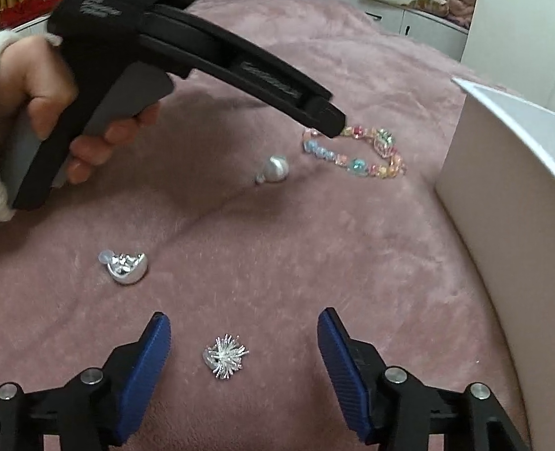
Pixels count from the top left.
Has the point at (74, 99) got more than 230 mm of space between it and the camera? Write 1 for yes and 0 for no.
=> 0
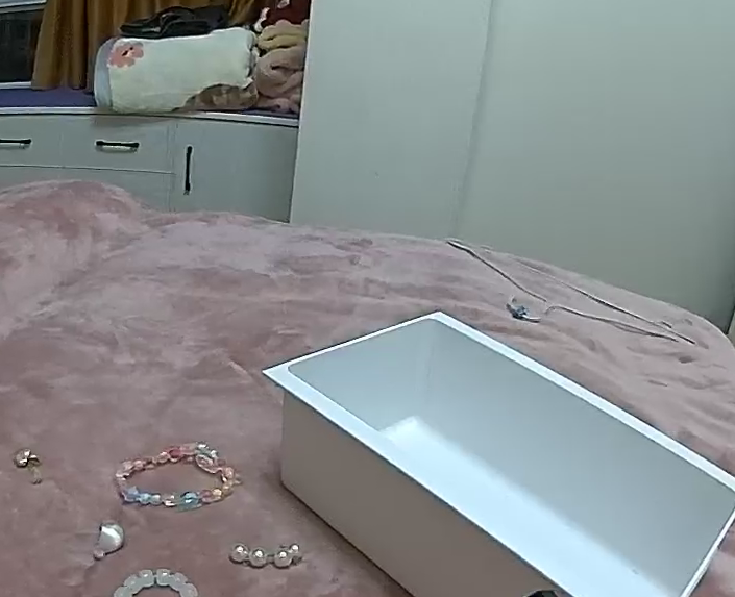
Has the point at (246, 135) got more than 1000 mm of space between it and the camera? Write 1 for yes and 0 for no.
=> 1
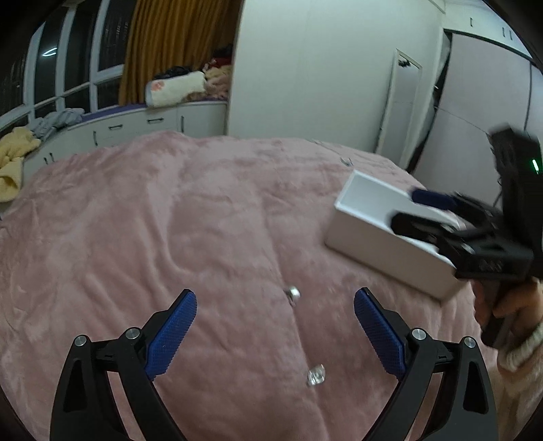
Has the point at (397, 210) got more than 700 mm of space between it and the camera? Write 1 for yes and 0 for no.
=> 0
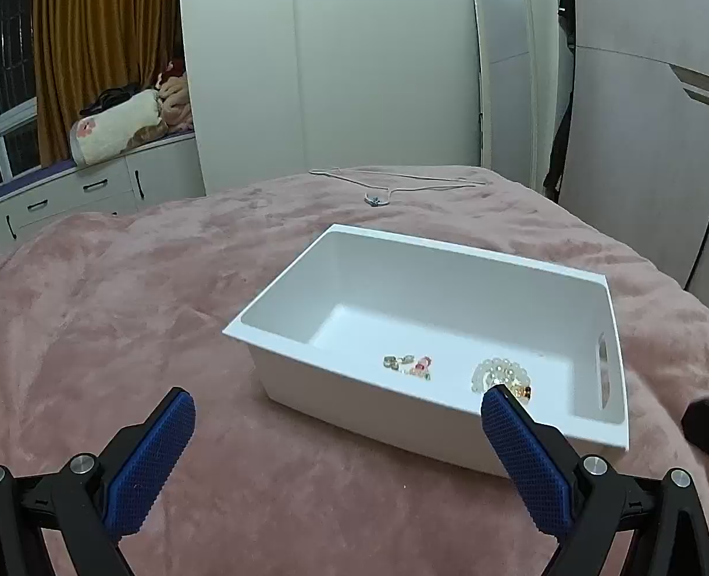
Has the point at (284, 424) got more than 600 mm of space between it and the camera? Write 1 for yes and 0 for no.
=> 0
